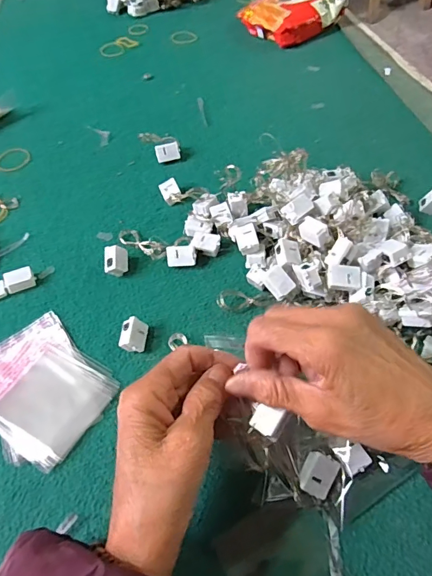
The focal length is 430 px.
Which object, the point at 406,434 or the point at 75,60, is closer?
the point at 406,434

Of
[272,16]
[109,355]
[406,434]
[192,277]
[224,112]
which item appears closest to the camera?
[406,434]

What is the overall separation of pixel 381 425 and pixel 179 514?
11.6 cm

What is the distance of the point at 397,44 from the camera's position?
62.62 inches

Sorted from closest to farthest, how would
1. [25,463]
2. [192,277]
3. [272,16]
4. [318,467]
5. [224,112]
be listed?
1. [318,467]
2. [25,463]
3. [192,277]
4. [224,112]
5. [272,16]

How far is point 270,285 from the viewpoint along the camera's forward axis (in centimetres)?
36.5

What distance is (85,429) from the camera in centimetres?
33.8

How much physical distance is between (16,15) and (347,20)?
59.2 cm

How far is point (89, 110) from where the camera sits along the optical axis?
1.934ft

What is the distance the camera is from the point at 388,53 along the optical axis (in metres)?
0.626

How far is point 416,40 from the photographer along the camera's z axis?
5.249 feet

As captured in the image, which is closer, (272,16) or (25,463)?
(25,463)

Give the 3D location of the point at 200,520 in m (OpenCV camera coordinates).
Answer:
(-0.011, 0.158, 0.294)

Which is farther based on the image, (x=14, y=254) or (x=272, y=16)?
(x=272, y=16)

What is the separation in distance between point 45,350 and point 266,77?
478 mm

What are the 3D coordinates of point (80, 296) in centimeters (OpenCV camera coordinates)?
(-12.9, 0.8, 41.6)

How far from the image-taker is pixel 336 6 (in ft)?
2.127

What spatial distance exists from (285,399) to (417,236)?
0.699ft

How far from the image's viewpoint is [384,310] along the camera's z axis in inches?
13.85

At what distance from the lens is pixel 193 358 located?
27.3 centimetres

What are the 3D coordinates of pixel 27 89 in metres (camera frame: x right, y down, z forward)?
(-0.273, -0.288, 0.630)

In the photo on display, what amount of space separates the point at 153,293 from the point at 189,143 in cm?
22.2

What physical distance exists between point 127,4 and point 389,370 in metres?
0.776
